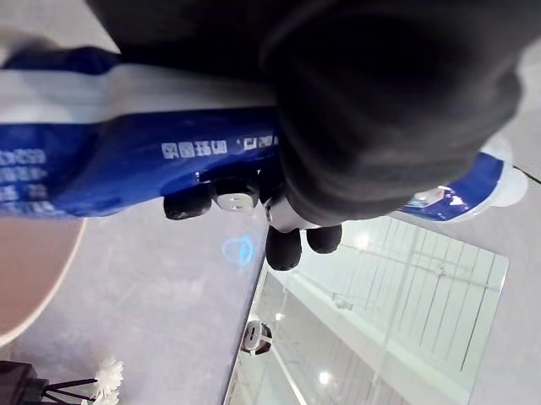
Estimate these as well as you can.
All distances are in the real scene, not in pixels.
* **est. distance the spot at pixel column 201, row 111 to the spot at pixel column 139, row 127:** 18 millimeters
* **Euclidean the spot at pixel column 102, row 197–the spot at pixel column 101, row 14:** 50 millimeters
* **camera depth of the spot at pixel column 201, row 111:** 79 millimeters
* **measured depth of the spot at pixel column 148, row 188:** 83 millimeters
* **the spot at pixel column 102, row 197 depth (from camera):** 79 millimeters
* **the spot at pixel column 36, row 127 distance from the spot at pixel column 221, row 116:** 51 millimeters
